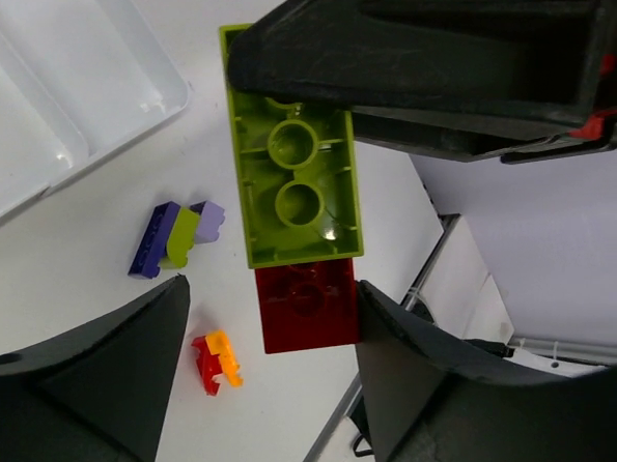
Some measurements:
Which direction, right or left, would you tug the purple brick @ x=213, y=215 to get it nearer the middle of the image?

right

Someone who gets it wrong says the purple brick @ x=213, y=215 is on which side of the gripper in the camera view, right or left?

right

